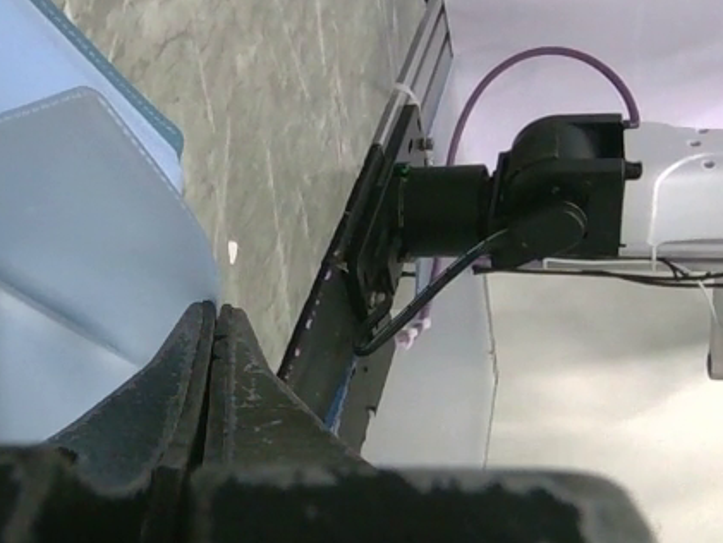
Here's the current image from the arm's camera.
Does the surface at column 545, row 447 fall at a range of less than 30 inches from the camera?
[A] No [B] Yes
[A]
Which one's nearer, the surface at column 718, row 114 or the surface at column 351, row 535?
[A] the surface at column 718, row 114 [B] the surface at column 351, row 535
[B]
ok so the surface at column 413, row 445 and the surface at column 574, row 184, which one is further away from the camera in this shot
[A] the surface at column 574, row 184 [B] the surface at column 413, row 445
[B]
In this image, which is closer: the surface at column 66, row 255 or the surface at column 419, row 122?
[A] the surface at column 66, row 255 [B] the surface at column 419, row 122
[A]
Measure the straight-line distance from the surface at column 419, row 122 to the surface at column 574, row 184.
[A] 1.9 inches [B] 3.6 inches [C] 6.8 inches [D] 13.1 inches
[C]
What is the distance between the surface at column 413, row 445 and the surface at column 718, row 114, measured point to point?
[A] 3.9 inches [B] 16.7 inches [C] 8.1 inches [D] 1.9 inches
[B]
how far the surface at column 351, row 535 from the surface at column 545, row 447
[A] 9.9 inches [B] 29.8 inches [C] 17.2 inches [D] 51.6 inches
[D]
